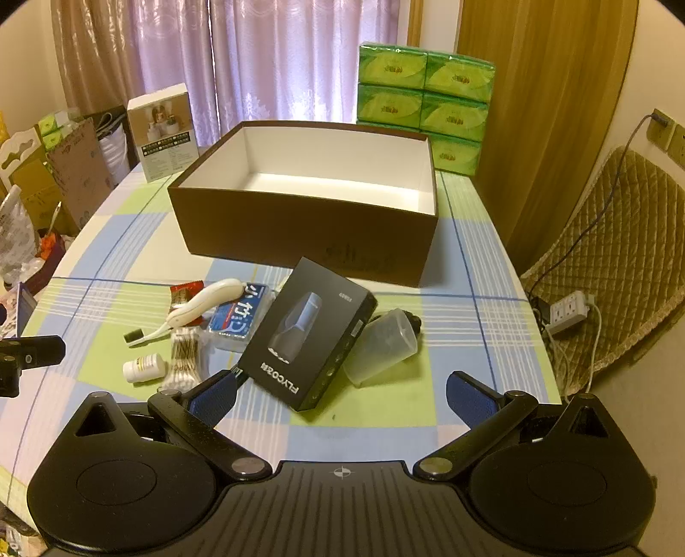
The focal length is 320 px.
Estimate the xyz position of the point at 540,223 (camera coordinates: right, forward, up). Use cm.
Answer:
(62.4, 85.2, 22.8)

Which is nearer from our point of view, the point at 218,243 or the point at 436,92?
the point at 218,243

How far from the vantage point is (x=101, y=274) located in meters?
0.419

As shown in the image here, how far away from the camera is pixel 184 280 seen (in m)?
0.417

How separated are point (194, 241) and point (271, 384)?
0.855ft

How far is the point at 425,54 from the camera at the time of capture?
0.459 meters

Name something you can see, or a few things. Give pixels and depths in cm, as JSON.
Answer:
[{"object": "black box", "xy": [306, 332], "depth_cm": 28.8}]

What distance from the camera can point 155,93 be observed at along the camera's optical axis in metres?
0.501

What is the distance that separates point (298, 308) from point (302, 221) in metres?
0.121

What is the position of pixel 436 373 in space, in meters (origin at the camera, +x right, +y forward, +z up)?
(0.105, 0.338, -0.086)

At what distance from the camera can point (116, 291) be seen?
0.400 m

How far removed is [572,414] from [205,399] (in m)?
0.115

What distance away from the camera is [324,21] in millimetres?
1007

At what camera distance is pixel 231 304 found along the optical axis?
0.358 meters

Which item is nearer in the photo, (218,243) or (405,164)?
(218,243)

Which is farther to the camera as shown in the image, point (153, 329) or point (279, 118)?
point (279, 118)

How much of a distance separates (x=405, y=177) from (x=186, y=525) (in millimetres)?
586

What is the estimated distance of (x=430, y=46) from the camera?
68.8 cm
